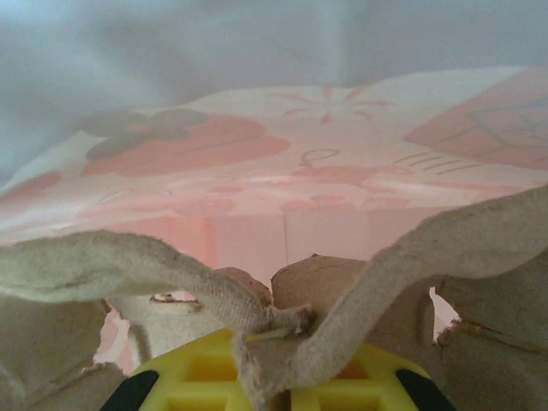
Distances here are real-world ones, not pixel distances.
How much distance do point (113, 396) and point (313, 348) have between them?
1.36 inches

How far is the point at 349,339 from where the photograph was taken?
0.183 feet

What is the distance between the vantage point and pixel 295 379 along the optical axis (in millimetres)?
57

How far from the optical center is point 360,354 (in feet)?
0.222

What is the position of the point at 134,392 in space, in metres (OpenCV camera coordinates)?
(-0.023, 0.031, 0.056)

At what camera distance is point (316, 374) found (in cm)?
5.7

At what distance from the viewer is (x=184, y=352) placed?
0.069m

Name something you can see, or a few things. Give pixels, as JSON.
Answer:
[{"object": "brown cardboard carrier", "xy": [445, 248]}]

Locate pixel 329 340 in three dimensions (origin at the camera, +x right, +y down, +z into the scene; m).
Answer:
(0.010, 0.022, 0.056)

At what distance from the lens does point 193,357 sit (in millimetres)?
68

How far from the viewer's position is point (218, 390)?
0.057 metres

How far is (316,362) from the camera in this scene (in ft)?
0.185
